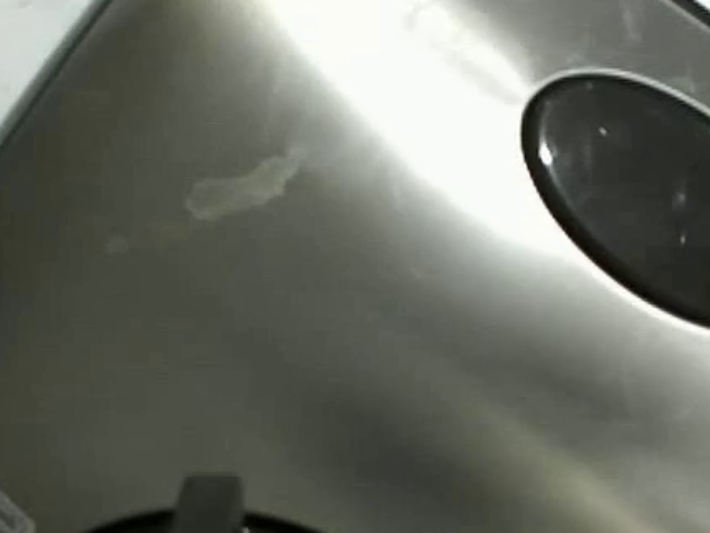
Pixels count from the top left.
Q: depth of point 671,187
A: About 8.2 inches.
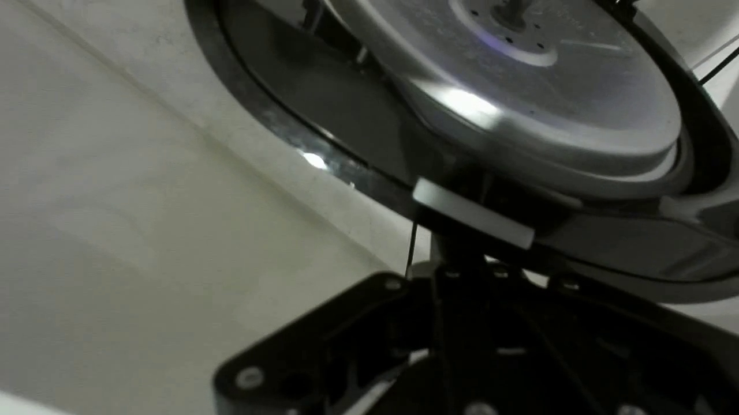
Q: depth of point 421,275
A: About 5.3 inches.
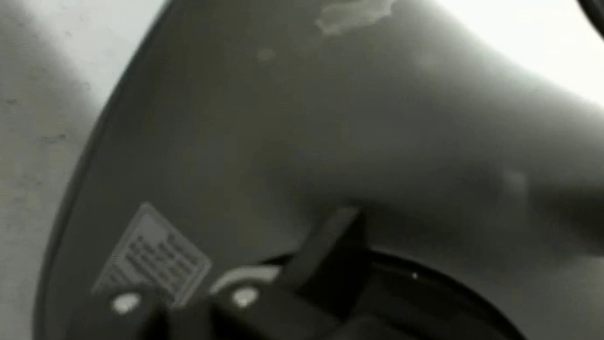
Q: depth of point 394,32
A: About 5.6 inches.
